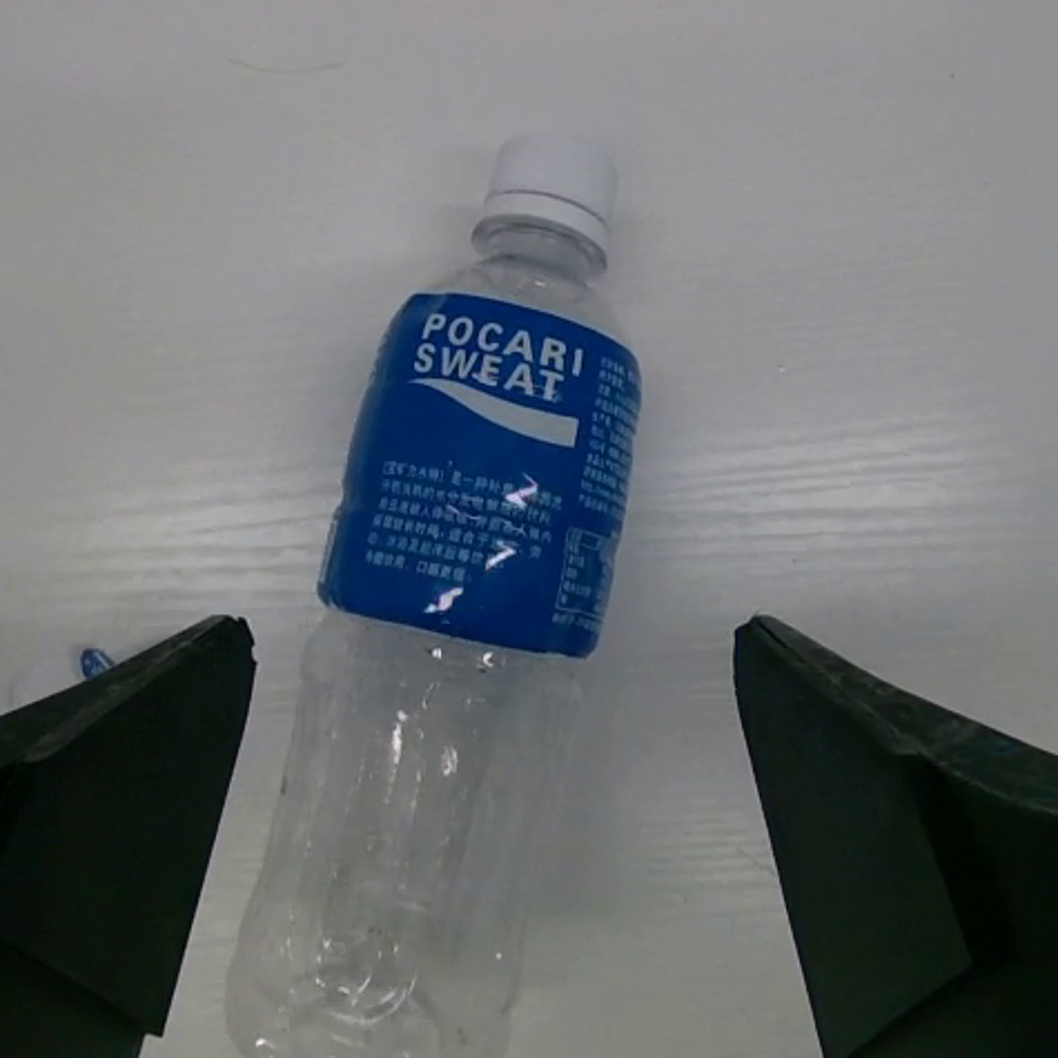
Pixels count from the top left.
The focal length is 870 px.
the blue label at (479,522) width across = 6 centimeters
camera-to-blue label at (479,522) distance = 17 centimeters
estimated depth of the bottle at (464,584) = 17 centimeters
